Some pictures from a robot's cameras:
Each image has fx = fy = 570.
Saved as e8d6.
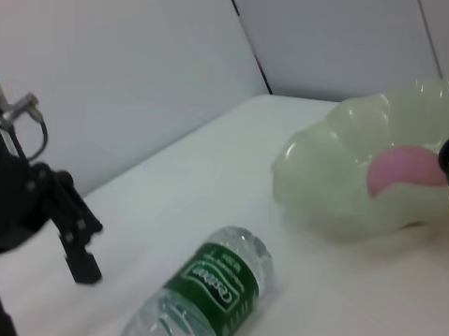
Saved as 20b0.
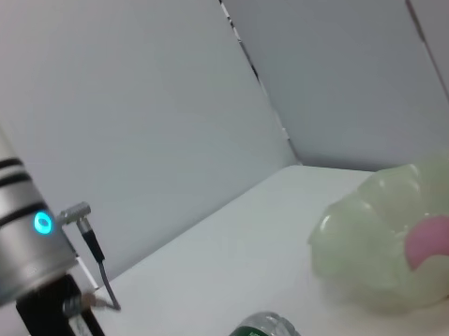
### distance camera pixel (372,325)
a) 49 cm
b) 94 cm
a

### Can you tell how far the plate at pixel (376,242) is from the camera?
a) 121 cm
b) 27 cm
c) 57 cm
c

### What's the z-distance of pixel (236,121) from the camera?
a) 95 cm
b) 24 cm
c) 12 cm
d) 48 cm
a

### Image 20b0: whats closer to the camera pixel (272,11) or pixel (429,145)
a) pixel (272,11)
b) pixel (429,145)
b

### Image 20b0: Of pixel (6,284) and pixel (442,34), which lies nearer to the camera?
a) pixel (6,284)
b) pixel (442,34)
a

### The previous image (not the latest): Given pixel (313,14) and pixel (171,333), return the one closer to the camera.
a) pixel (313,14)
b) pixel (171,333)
b

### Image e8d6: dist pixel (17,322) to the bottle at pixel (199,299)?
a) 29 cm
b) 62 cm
a

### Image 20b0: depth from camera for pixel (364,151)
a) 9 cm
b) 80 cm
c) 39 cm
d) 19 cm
b

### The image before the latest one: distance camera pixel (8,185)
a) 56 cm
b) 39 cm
b

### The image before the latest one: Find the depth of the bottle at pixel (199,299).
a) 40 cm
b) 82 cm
a

